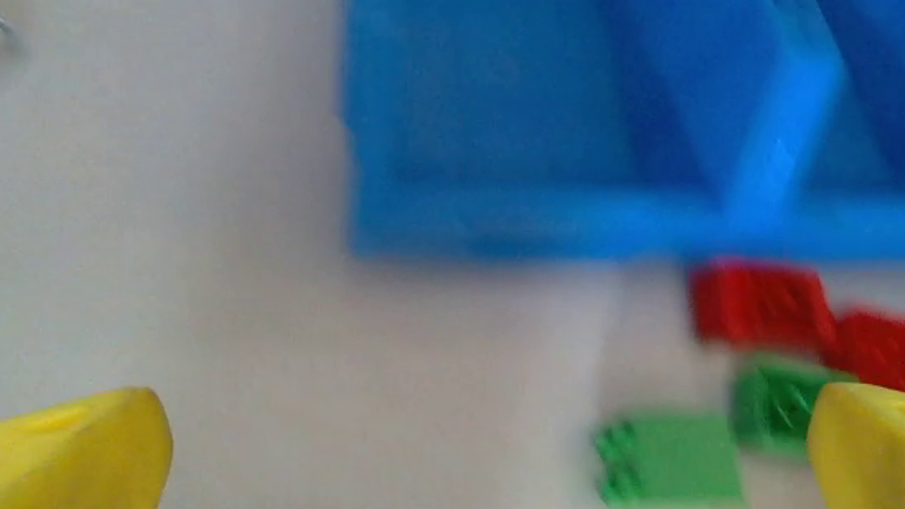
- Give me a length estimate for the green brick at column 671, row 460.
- 4.8 centimetres
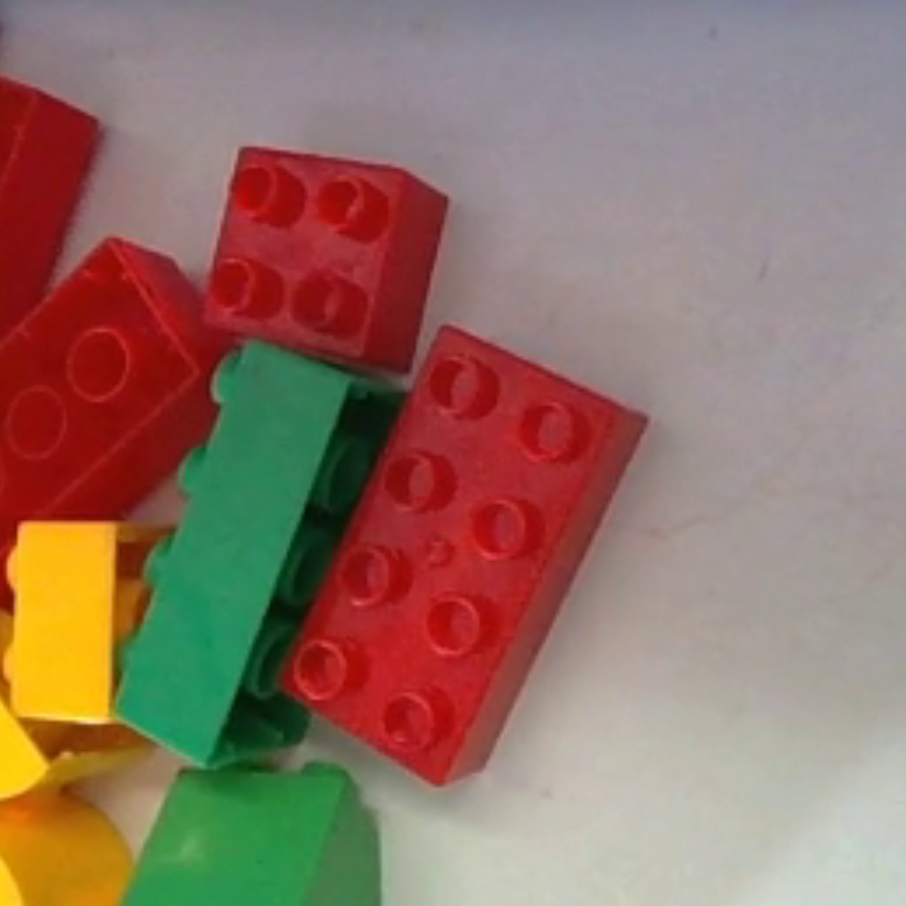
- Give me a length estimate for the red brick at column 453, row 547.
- 6.3 centimetres
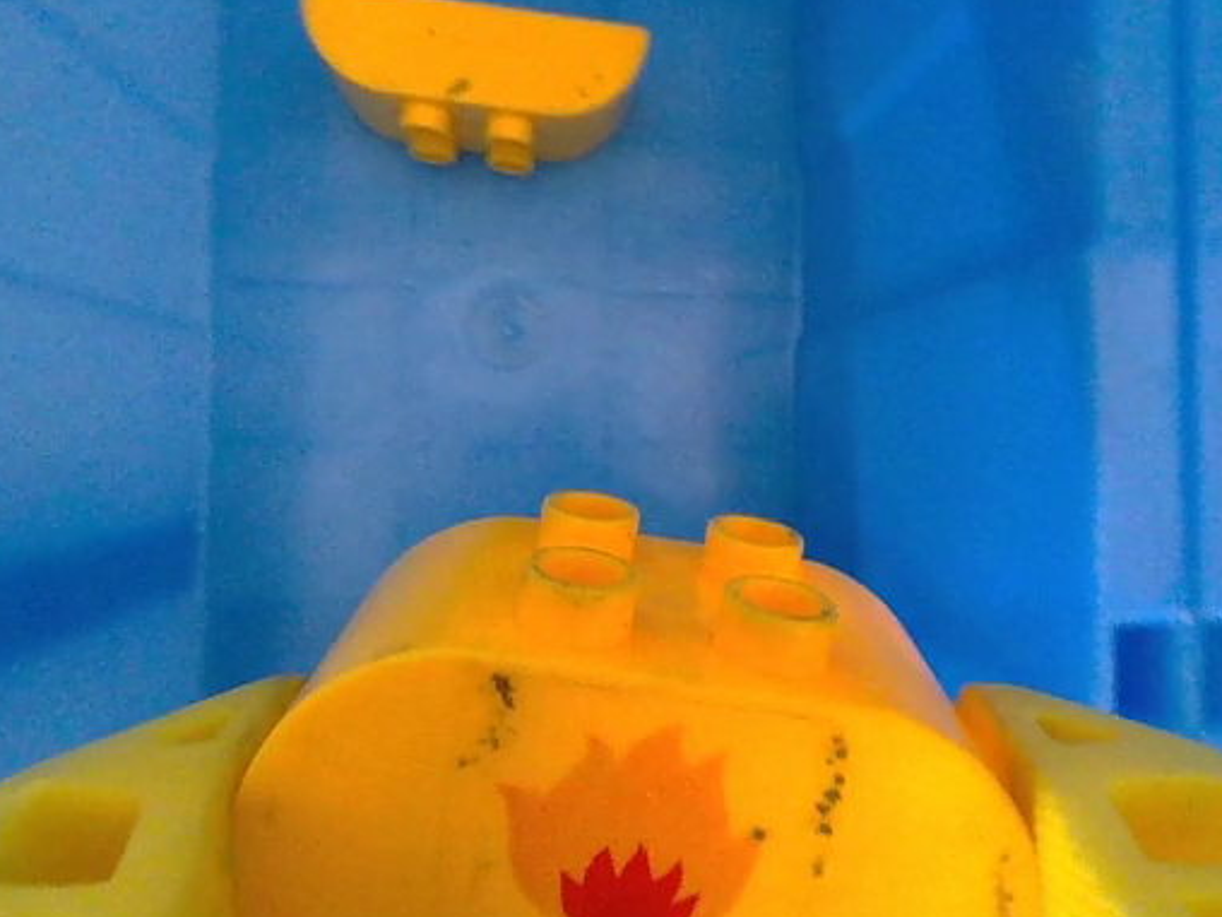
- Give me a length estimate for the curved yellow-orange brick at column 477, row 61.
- 5.5 centimetres
